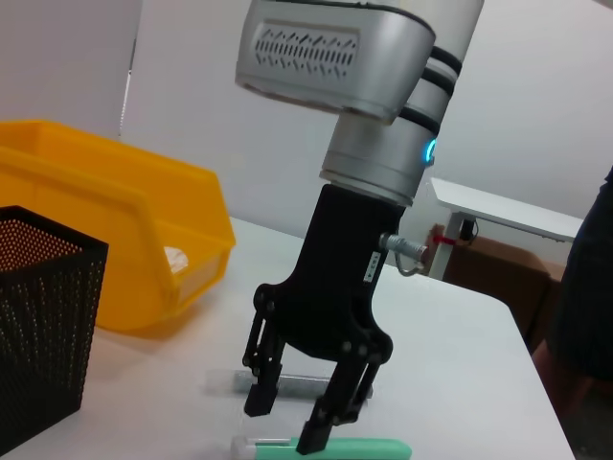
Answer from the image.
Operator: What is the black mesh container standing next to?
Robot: A yellow bin
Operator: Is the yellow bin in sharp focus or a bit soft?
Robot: The yellow bin looks a bit soft and blurry.
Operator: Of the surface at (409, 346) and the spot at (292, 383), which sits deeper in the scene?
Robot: surface at (409, 346)
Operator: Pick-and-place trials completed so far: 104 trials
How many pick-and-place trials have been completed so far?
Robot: So far, 104 trials have been completed.
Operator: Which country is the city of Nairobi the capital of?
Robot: Nairobi is the capital of Kenya.
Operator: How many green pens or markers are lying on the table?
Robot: One
